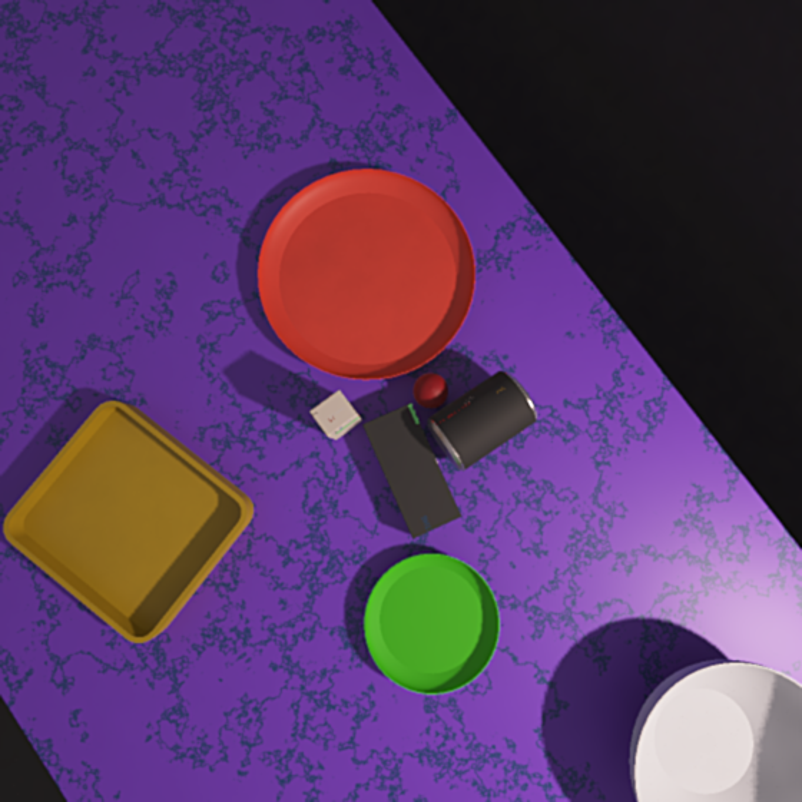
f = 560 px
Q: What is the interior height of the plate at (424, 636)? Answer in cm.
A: 1.6 centimeters
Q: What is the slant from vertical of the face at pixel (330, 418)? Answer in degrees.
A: 90°
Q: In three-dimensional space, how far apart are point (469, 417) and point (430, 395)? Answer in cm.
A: 5.8 centimeters
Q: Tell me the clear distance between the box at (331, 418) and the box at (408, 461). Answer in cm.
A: 0.7 centimeters
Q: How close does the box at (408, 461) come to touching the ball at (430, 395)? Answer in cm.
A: 0.8 centimeters
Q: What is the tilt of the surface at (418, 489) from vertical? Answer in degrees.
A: 90°
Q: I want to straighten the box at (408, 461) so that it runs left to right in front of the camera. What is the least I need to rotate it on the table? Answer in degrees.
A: 66°
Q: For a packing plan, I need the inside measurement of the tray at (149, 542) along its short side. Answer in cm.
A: 18.9 centimeters
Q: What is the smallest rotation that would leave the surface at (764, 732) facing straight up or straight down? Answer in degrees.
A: 36°
